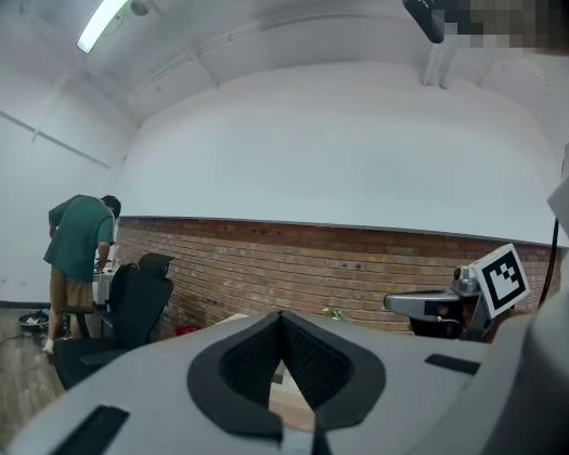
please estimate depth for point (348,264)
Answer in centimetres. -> Roughly 98.6 centimetres.
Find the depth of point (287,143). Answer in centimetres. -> Its depth is about 113.7 centimetres.
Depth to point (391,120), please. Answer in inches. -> Approximately 38.4 inches.
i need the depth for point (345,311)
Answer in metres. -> Roughly 0.922 metres.
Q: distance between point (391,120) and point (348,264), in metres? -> Somewhere around 1.090 metres.
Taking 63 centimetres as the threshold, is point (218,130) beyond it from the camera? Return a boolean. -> True
